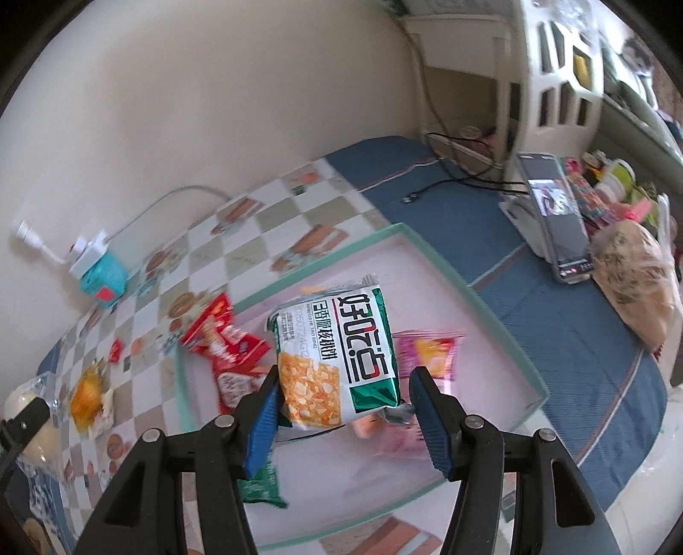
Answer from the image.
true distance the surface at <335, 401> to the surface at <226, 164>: 18.7 in.
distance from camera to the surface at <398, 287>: 10.6 in.
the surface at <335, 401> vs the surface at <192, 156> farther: The surface at <192, 156>.
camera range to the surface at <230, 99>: 12.4 in.
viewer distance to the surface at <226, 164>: 15.9 in.
